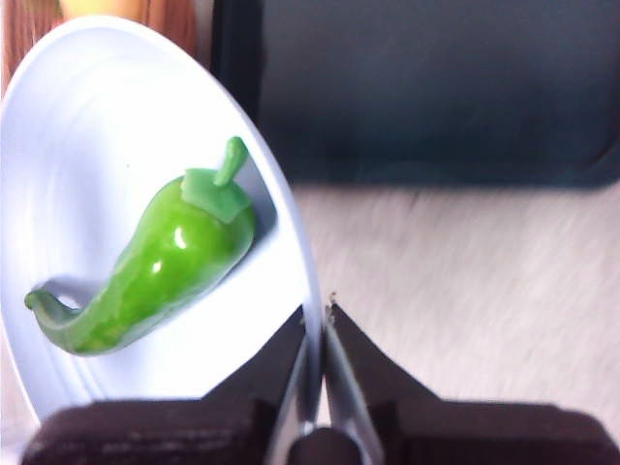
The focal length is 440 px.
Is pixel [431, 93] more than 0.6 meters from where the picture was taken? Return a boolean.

False

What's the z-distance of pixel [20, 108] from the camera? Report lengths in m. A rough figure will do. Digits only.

0.17

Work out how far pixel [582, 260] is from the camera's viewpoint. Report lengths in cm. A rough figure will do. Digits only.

21

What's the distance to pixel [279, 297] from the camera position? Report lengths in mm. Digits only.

141

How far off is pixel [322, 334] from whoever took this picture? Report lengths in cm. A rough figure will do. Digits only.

11

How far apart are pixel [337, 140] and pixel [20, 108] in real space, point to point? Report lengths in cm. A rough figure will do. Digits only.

16

